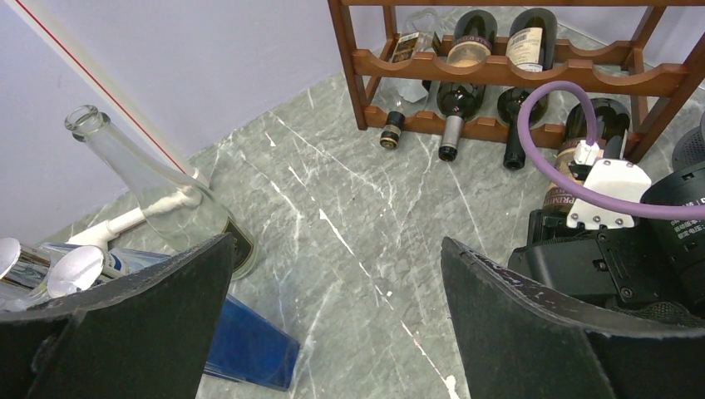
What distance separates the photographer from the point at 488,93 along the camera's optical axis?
0.628 metres

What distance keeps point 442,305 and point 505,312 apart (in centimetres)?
39.1

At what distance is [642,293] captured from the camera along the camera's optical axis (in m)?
0.212

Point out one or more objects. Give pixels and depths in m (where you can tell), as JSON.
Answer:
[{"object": "rack", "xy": [499, 71], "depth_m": 0.467}, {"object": "clear glass bottle", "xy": [141, 183]}, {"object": "blue container", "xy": [249, 345], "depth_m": 0.333}]

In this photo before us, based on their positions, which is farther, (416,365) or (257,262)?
(257,262)

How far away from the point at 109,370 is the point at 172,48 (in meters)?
0.612

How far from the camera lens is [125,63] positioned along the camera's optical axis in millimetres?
545

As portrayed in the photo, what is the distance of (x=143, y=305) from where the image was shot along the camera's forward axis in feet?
0.277

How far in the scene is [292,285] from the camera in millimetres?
509

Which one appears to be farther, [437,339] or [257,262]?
[257,262]

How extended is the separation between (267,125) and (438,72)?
349 millimetres

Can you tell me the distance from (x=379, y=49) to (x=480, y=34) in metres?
0.212

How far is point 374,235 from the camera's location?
52.8cm

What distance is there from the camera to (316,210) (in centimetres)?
57.1

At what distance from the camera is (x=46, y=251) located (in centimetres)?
23.6

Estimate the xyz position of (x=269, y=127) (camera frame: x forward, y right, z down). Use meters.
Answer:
(0.696, -0.159, -0.144)

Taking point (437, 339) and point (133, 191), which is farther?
point (437, 339)

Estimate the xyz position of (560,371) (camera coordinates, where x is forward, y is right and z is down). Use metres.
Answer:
(0.065, 0.038, 0.031)
